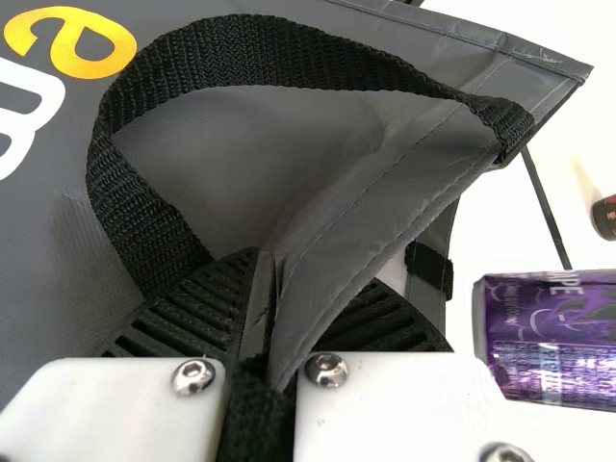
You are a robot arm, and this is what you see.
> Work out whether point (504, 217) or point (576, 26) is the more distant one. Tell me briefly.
Point (576, 26) is further.
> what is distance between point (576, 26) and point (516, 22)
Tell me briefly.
My estimate is 6.0 inches.
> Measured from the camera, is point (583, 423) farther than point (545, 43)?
No.
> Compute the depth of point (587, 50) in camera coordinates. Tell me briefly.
25.1 inches from the camera.
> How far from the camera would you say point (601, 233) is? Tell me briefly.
It's about 20.2 inches away.
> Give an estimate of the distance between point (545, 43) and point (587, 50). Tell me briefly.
Straight line: 4.1 inches.
